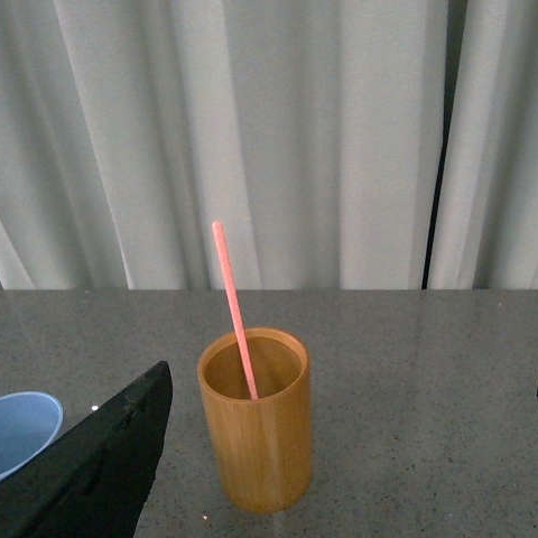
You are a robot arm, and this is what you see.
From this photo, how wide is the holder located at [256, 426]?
2.9 inches.

